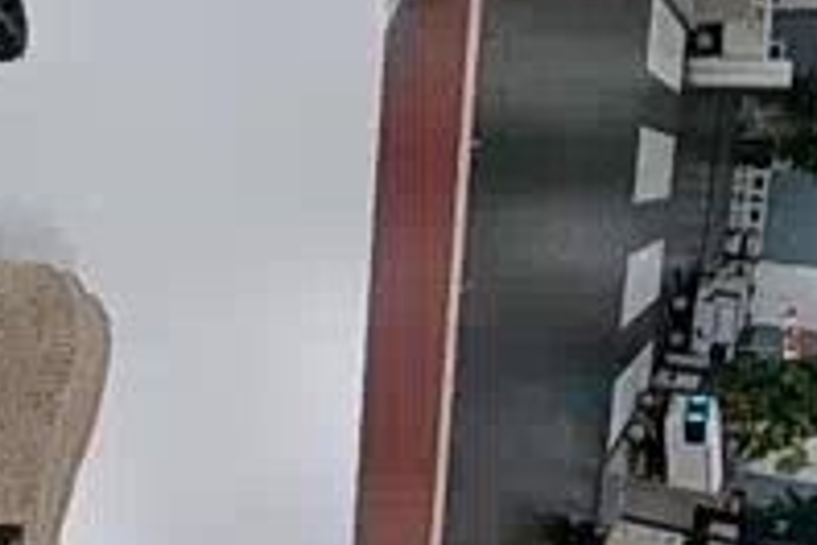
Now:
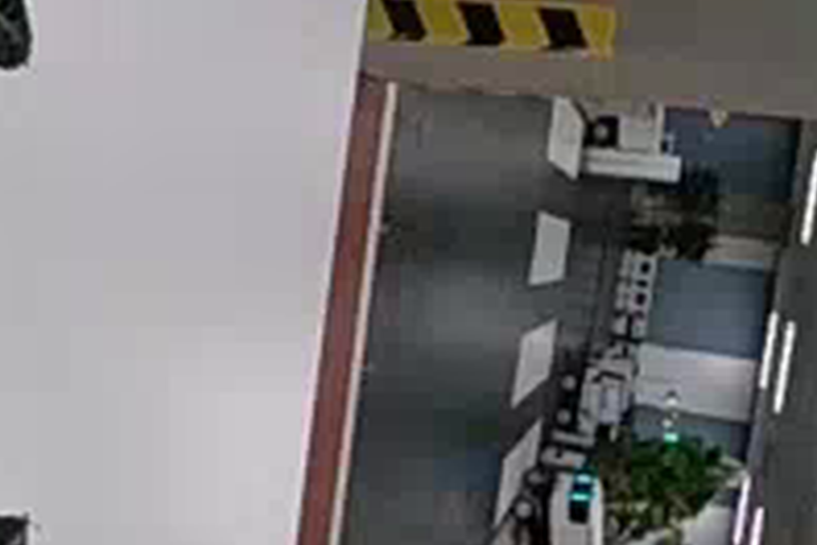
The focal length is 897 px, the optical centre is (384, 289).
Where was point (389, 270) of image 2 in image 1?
[482, 190]
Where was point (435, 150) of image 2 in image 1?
[525, 64]
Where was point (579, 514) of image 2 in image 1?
[696, 434]
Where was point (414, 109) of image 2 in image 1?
[500, 20]
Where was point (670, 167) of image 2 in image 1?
[781, 73]
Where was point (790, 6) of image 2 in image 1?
out of view
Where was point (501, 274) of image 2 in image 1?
[601, 193]
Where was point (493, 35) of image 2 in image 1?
out of view
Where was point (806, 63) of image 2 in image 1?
out of view
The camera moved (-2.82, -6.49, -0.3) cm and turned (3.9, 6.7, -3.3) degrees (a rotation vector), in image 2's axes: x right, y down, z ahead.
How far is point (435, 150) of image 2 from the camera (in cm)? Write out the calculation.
In image 1: (525, 64)
Lens distortion: small
Corrected for the turn = (525, 64) rotated by (-3.9, -6.7, 3.3) degrees = (428, 135)
Shift in y = 135 - 150 = -15 px
Pixels from centre = 135 - 289 = -154 px
Depth = (focal length × move down - pixels from centre × move ahead) / shift = (897 × (-6.49) - (-154) × (-0.3)) / (-15) = (-5821.53 - 46.2) / (-15) = -5867.73 / (-15) = 391.2 cm
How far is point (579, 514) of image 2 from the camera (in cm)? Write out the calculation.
In image 1: (696, 434)
Lens distortion: small
Corrected for the turn = (696, 434) rotated by (-3.9, -6.7, 3.3) degrees = (576, 506)
Shift in y = 506 - 514 = -8 px, too small to triangulate
Estimated depth ≈ 724.0 cm
